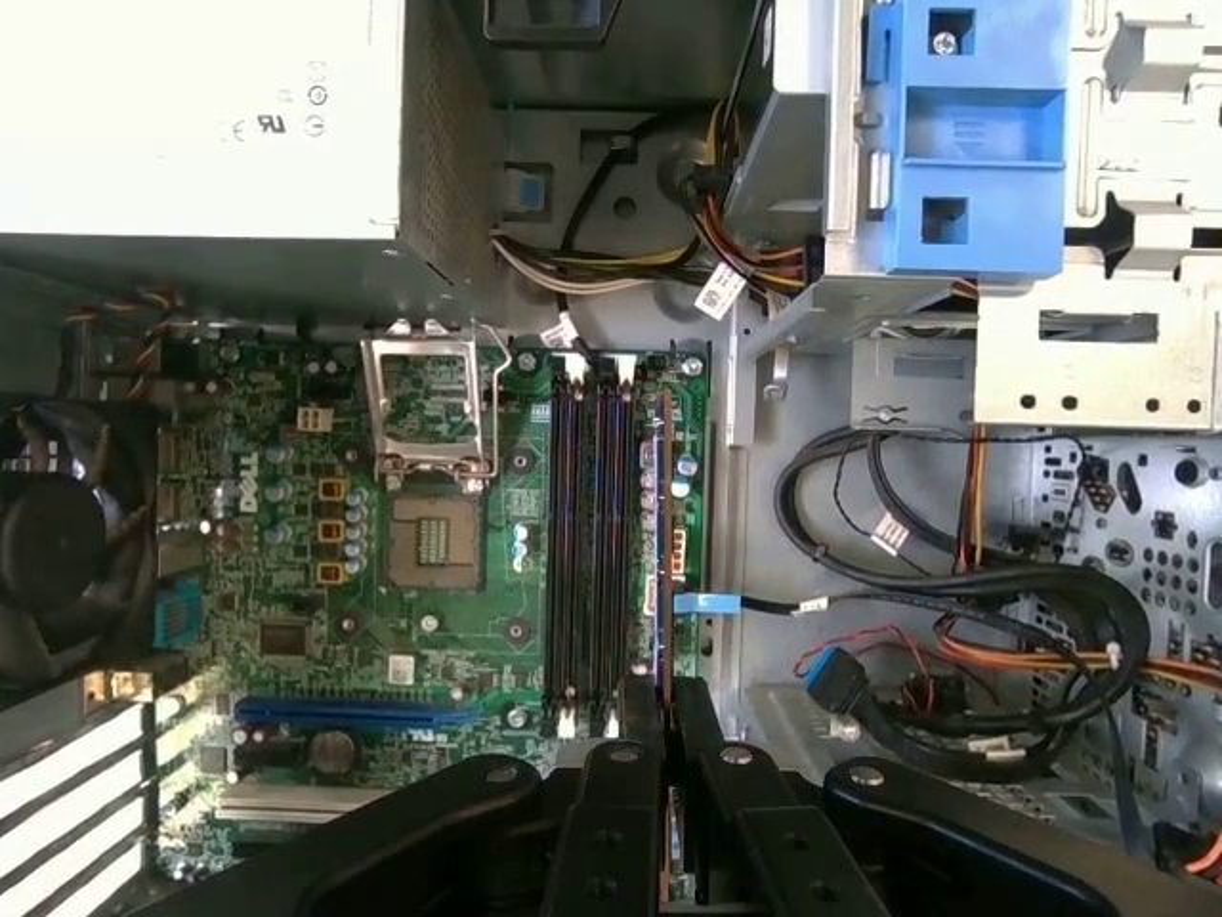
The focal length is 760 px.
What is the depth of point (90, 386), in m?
0.274
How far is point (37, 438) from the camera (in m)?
0.229
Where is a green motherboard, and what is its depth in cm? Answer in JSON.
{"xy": [367, 654], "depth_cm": 33.4}
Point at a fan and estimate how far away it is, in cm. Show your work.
Location: (79, 463)
Edges: (78, 404), (78, 671)
Span in the image = 671 − 404 = 267 px
Actual span ≈ 8.9 cm
Distance = focal length × actual span ÷ span in the image = 760 × 8.9 ÷ 267 = 25.3 cm
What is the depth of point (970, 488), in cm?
27.8
